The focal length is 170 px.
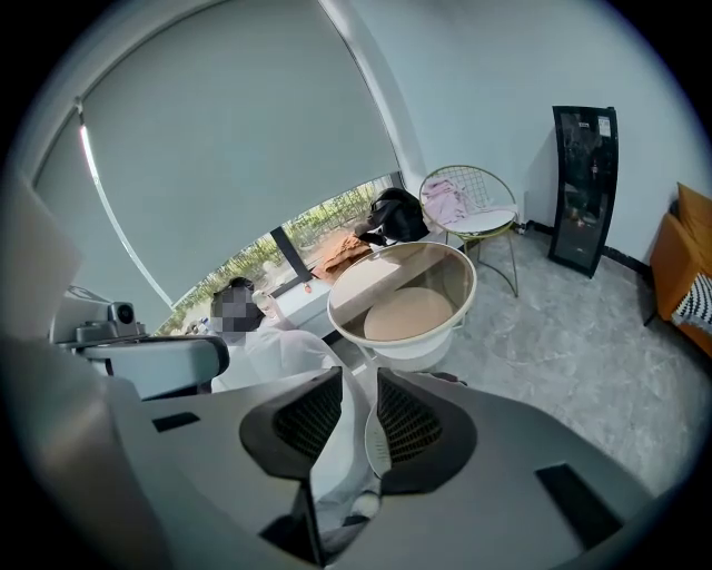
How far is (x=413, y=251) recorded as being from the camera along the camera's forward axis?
902mm

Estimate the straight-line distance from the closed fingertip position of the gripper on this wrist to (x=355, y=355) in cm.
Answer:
96.2

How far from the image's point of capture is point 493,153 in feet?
3.007

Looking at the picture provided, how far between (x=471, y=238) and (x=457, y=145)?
74.0 cm

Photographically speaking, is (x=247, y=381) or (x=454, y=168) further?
(x=454, y=168)

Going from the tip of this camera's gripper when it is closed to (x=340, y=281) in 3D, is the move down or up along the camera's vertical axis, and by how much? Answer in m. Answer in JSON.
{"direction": "up", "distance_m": 0.082}

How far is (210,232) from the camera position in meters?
0.707

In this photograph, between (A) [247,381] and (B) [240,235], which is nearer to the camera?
(A) [247,381]

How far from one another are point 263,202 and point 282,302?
0.609 m

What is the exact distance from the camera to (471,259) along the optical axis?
119.8 centimetres

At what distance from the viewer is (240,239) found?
0.796 m

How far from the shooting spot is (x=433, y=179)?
83.1cm

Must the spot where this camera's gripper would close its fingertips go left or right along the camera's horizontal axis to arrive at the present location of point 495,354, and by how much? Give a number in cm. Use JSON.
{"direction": "right", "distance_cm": 68.1}

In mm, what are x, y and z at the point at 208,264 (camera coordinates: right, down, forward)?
(-852, -127, 760)

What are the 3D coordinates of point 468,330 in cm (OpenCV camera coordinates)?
(60.5, 23.9, 81.8)

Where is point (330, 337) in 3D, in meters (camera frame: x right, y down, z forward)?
(-0.187, 0.339, 1.081)

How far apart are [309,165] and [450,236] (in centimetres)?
96.9

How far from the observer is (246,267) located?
4.121 feet

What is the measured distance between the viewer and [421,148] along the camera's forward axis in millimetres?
775

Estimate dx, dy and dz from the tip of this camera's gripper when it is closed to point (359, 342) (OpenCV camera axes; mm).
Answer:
(9, 119, 399)

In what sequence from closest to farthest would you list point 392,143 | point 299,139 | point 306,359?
1. point 306,359
2. point 299,139
3. point 392,143

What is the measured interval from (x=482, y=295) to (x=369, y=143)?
3.894 ft

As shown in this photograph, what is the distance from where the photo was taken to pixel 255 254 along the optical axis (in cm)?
125.1

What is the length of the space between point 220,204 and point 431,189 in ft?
3.707

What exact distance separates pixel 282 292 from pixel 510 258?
1740mm

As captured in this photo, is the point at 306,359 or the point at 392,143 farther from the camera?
the point at 392,143

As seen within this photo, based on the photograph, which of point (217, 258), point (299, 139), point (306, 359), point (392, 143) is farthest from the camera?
point (392, 143)
